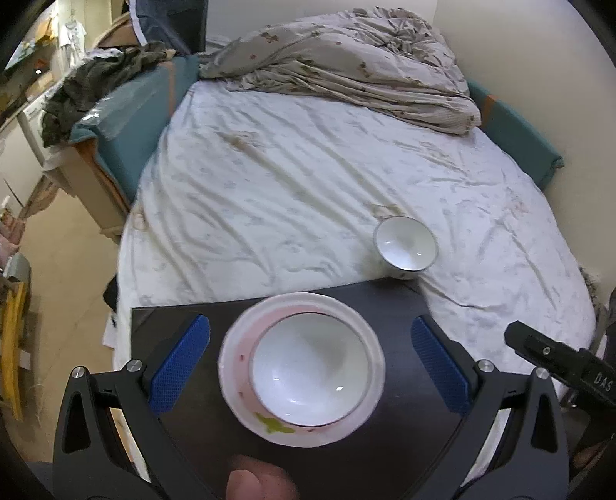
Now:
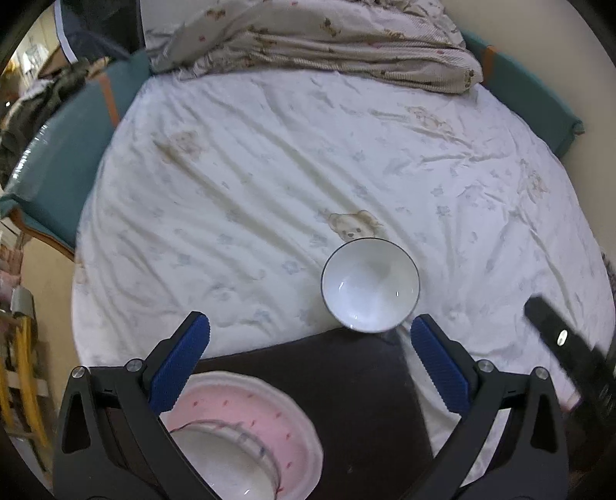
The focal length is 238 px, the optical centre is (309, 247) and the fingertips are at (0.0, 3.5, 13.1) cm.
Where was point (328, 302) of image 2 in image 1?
[381, 250]
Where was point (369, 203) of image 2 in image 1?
[397, 200]
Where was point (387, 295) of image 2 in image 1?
[414, 257]
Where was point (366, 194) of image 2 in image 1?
[395, 195]
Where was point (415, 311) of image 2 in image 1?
[432, 271]
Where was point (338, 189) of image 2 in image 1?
[377, 188]
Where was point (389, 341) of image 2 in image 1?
[414, 290]
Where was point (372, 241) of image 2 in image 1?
[407, 219]
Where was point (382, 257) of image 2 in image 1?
[411, 233]
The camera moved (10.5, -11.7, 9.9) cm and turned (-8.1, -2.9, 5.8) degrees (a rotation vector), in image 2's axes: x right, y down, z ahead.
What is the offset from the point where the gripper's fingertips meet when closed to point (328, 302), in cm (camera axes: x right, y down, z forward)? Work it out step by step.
Match in image 1: (381, 250)
Lens distortion: small
Without the rotation = (381, 250) rotated by (8.1, 2.9, -5.8) degrees = (393, 208)
Shift in y = 208 - 302 = -94 px
Pixels from centre = 208 - 247 = -39 px
Depth = (focal length * move down - pixels from centre * move ahead) / shift = (238 * (-11.7) - (-39) * 9.9) / (-94) = (-2784.6 - (-386.1)) / (-94) = -2398.5 / (-94) = 25.5 cm
Right of the camera = (x - centre x) * depth / focal length = (328 - 309) * 25.5 / 238 = 2.0 cm
Down from the camera = (y - centre y) * depth / focal length = (302 - 247) * 25.5 / 238 = 5.9 cm
From the fingertips = (right, down, depth) - fingertips = (2.0, 5.9, 25.5) - (0.0, 3.5, 13.1) = (2.0, 2.4, 12.4) cm
Would the fingertips close on that exact spot? no
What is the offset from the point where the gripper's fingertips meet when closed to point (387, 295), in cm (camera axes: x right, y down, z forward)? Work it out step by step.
Match in image 1: (414, 257)
Lens distortion: small
Without the rotation = (414, 257) rotated by (8.1, 2.9, -5.8) degrees = (428, 211)
Shift in y = 211 - 295 = -84 px
Pixels from centre = 211 - 247 = -36 px
Depth = (focal length * move down - pixels from centre * move ahead) / shift = (238 * (-11.7) - (-36) * 9.9) / (-84) = (-2784.6 - (-356.4)) / (-84) = -2428.2 / (-84) = 28.9 cm
Right of the camera ~ 9.9 cm
Down from the camera ~ 6.2 cm
From the fingertips = (right, down, depth) - fingertips = (9.9, 6.2, 28.9) - (0.0, 3.5, 13.1) = (9.9, 2.7, 15.8) cm
Would the fingertips close on that exact spot? no
